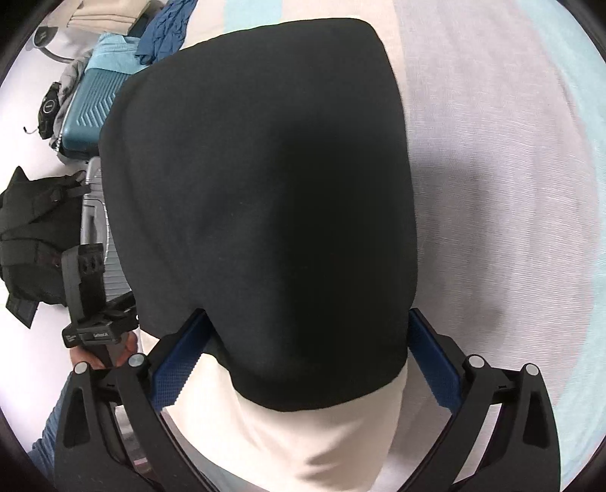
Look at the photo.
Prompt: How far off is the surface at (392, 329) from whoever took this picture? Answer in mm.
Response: 91 millimetres.

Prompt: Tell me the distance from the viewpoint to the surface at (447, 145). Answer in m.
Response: 0.09 metres.

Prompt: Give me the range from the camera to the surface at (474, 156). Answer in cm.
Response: 9 centimetres.

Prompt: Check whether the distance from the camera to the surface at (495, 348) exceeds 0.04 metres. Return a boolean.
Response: True

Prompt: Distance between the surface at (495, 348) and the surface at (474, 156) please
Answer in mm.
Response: 98 millimetres.

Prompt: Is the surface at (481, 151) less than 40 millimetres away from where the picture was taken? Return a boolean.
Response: False

